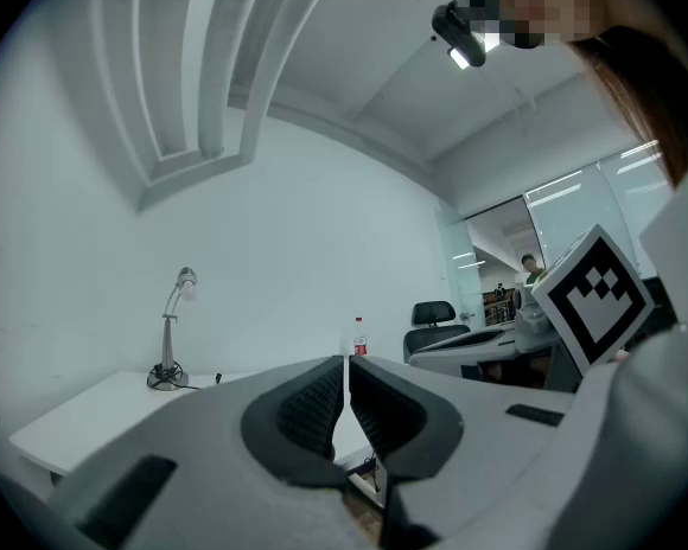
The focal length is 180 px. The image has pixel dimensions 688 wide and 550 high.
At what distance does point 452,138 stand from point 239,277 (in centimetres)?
338.8

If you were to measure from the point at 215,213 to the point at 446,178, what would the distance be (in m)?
3.208

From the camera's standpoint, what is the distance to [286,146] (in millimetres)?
1044

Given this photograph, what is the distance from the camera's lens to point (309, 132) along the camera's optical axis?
118.2 centimetres

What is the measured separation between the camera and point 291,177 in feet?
3.339

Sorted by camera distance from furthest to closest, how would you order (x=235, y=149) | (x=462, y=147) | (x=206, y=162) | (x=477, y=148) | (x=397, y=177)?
(x=462, y=147) → (x=477, y=148) → (x=397, y=177) → (x=235, y=149) → (x=206, y=162)

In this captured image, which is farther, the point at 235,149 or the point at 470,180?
the point at 470,180

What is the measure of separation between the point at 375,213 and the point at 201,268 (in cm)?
119.4

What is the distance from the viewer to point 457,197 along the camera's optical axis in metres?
2.372

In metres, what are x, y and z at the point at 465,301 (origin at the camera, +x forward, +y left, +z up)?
(1.824, -1.398, -0.315)

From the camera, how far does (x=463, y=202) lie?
7.548 feet

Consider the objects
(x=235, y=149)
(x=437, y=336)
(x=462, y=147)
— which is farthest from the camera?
(x=462, y=147)

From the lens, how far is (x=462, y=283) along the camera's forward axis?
1859mm

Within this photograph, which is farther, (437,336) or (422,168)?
(422,168)

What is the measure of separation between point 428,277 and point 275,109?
213.8 centimetres

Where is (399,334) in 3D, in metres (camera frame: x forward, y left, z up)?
(1.207, -0.390, -0.427)

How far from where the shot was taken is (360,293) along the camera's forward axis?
1103 millimetres

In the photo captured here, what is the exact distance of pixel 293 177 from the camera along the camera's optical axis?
40.38 inches

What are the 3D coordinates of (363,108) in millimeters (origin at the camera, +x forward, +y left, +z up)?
(1709, -243, 2060)

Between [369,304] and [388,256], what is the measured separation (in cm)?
41.0

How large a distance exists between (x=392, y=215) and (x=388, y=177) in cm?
46.0

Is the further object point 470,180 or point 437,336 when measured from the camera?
point 470,180

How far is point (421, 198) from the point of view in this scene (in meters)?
1.825
